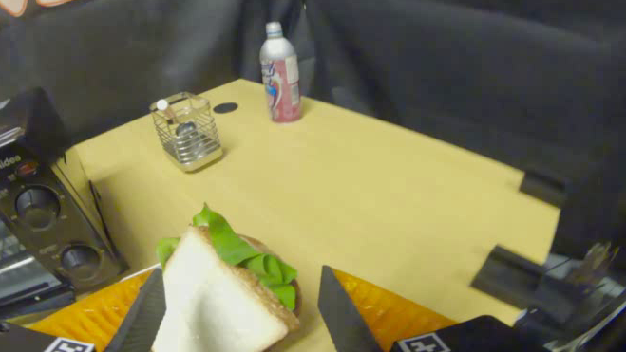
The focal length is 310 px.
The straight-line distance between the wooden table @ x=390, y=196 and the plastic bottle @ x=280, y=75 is 29.5 cm.
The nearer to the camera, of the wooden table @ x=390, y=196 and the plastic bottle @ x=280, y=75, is the wooden table.
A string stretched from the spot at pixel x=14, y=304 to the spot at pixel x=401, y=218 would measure 42.4 cm.
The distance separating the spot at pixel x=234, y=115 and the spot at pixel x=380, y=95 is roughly 56.4 cm.
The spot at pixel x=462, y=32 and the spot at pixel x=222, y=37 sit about 65.3 cm from each other.
